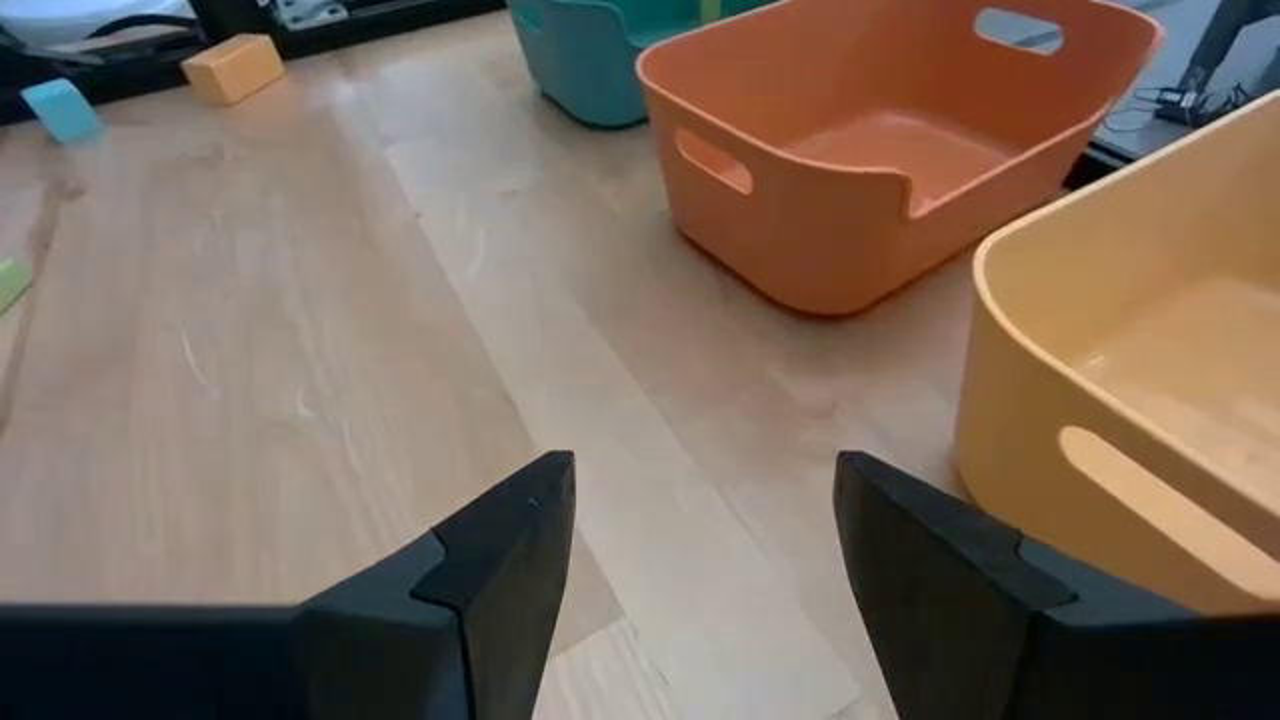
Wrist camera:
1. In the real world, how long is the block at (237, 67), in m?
about 0.065 m
